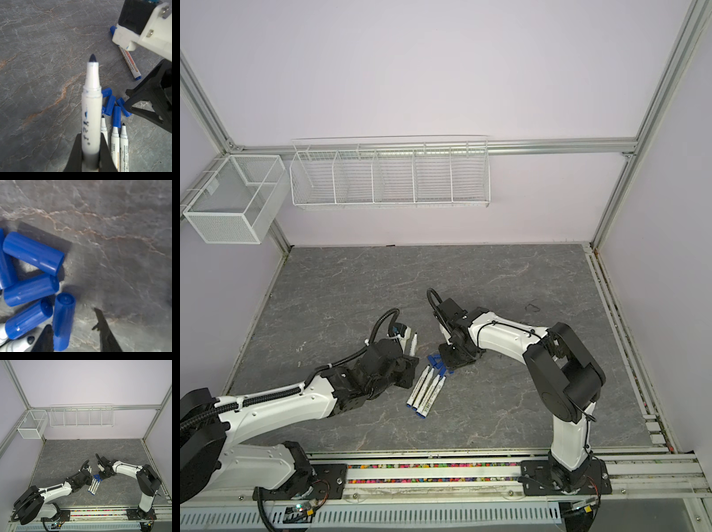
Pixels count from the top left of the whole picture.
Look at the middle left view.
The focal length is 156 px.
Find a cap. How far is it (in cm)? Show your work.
Position in the image: (27, 318)
Edge pixels: (23, 310), (34, 327)
Span in pixels = √((34 - 23)² + (327 - 310)²) = 20 px
Actual span ≈ 1.3 cm
Distance from the camera = focal length × actual span / span in pixels = 156 × 1.3 / 20 = 10.1 cm
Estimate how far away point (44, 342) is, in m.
0.07
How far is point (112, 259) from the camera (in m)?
0.09
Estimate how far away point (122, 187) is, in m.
0.08
